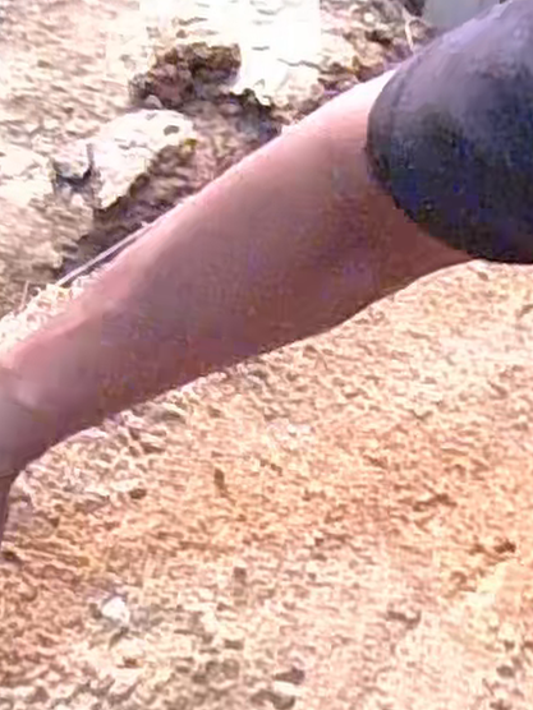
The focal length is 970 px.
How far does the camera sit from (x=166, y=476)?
692 millimetres

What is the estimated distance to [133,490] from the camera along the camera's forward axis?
2.241 feet

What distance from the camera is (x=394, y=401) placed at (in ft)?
2.439

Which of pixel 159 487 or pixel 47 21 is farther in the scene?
pixel 47 21

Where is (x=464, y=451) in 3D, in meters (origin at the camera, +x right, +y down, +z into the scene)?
(0.144, 0.070, 0.730)

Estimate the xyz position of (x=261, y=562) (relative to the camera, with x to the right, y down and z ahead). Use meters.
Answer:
(-0.004, 0.139, 0.661)

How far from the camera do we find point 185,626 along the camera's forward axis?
631 mm

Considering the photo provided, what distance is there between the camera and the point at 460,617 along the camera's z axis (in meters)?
0.658

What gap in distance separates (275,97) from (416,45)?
0.684ft

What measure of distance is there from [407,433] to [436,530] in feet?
0.247

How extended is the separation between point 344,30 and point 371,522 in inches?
21.94

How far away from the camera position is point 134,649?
2.042 feet

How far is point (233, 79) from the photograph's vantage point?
921 mm

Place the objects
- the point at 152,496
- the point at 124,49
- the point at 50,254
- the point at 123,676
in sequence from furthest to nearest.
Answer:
the point at 124,49 → the point at 50,254 → the point at 152,496 → the point at 123,676

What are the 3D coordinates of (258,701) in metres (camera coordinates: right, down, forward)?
(-0.005, 0.214, 0.607)

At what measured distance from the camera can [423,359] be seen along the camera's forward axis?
0.766 m

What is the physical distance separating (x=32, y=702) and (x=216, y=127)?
550 millimetres

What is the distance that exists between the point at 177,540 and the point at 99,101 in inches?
18.64

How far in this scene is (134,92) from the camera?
36.58 inches

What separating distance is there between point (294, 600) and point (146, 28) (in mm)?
623

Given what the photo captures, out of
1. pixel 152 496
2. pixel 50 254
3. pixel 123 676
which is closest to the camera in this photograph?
pixel 123 676

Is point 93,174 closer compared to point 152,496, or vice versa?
point 152,496

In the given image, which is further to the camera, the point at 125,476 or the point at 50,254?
the point at 50,254
